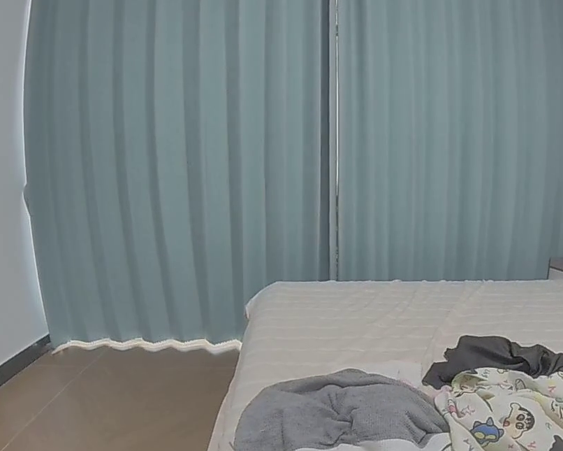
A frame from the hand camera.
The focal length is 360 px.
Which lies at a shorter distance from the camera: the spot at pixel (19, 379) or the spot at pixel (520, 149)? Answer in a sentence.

In the comparison between the spot at pixel (19, 379) and the spot at pixel (520, 149), the closer to the camera is the spot at pixel (19, 379).

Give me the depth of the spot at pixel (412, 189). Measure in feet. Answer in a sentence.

Relative to the camera, the spot at pixel (412, 189) sits at a depth of 5.8 feet.

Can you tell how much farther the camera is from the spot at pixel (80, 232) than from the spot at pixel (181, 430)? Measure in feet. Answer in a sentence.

The spot at pixel (80, 232) is more remote from the camera than the spot at pixel (181, 430) by 2.2 feet.

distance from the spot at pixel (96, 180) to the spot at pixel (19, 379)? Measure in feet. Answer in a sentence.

The vector from the spot at pixel (96, 180) to the spot at pixel (19, 379) has a length of 3.5 feet.

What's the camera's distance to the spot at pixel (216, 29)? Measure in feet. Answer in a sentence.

The distance from the camera to the spot at pixel (216, 29) comes out to 5.6 feet.

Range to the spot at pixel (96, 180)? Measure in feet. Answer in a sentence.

Seen from the camera, the spot at pixel (96, 180) lies at a depth of 5.8 feet.

